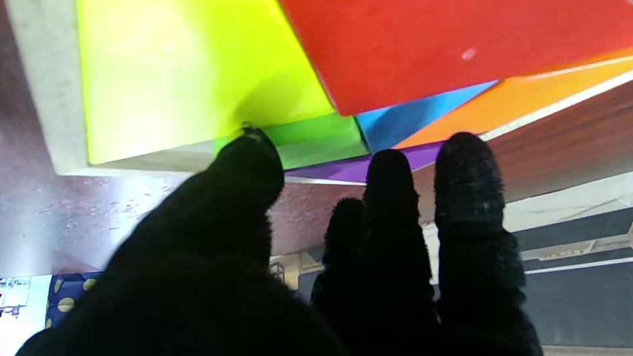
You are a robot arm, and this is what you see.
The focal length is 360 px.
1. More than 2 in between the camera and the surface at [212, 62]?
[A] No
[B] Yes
B
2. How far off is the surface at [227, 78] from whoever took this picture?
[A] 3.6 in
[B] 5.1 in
A
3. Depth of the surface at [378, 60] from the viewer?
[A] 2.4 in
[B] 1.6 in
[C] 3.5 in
C
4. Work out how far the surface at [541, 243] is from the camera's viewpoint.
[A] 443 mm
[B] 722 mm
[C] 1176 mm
A
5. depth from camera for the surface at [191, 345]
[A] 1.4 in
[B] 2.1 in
B
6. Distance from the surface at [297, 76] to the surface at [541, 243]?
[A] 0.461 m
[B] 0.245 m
A
